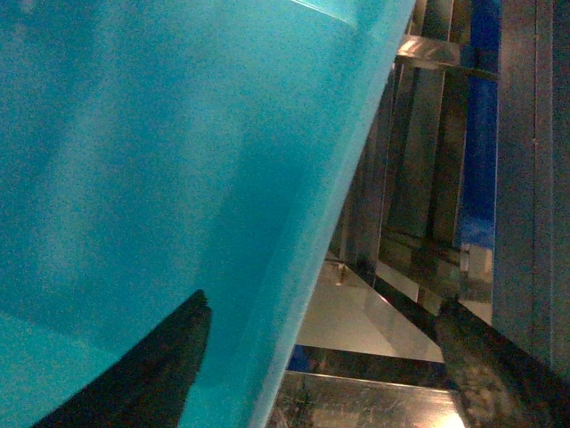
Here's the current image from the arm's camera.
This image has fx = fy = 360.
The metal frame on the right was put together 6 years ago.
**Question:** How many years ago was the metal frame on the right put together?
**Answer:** 6 years ago

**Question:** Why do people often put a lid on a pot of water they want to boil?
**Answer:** The lid traps heat, so the water boils sooner.

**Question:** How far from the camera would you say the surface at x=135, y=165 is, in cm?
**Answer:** ~17.2 cm.

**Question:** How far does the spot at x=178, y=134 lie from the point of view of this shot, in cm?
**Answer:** ~17.4 cm.

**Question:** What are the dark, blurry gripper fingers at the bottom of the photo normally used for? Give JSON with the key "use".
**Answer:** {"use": "grasping and holding objects"}

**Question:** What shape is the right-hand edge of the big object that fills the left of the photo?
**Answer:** Smoothly curved

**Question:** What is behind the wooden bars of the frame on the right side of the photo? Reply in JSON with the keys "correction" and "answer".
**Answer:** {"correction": "The bars of the frame look like metal, not wood.", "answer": "Part of a blue surface can be seen there."}

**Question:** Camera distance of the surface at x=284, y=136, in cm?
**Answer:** ~17.6 cm.

